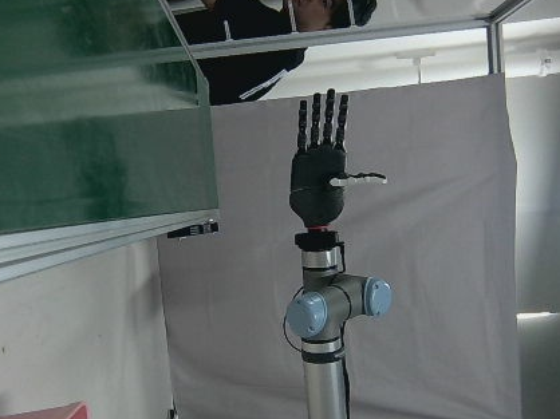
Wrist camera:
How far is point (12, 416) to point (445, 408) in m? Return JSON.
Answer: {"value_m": 1.32}
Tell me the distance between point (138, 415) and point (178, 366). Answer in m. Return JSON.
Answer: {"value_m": 0.41}
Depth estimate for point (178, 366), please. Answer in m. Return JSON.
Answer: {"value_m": 1.66}
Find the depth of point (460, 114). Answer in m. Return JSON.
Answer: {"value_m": 1.64}
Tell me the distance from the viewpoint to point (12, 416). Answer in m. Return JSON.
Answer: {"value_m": 0.59}
